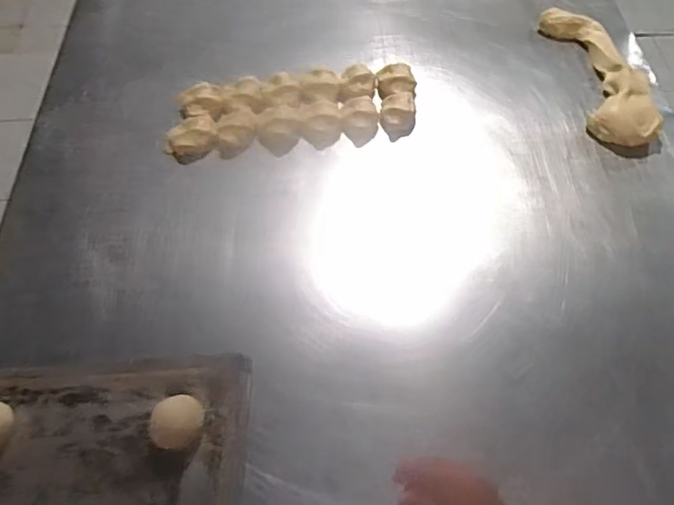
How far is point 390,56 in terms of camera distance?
918mm

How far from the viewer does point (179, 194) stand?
2.651ft

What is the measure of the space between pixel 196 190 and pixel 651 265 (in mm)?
614

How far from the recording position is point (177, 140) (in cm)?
84.6

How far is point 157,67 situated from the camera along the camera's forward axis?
952 mm

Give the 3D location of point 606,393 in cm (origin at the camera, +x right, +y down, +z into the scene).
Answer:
(30.1, 15.7, 62.5)

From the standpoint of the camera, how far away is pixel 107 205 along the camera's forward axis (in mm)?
806

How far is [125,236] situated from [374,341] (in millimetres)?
354

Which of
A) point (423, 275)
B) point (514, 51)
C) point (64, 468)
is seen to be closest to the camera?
point (64, 468)

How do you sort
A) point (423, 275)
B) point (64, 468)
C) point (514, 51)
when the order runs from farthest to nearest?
point (514, 51)
point (423, 275)
point (64, 468)

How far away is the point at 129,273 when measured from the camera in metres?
0.751

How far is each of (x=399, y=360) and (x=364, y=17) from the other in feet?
2.053

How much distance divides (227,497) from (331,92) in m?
0.556

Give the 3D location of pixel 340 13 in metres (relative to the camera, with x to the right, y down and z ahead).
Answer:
(0.009, -0.427, 1.005)

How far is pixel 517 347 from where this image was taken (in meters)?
0.658

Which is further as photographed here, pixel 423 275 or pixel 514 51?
pixel 514 51

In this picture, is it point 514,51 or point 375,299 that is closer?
point 375,299

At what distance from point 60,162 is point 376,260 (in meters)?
0.469

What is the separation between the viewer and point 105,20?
3.316 ft

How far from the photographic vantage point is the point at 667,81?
2002 millimetres

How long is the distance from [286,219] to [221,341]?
0.594ft

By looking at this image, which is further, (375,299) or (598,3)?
(598,3)

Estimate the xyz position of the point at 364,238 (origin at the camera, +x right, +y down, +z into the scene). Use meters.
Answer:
(0.039, -0.020, 0.768)
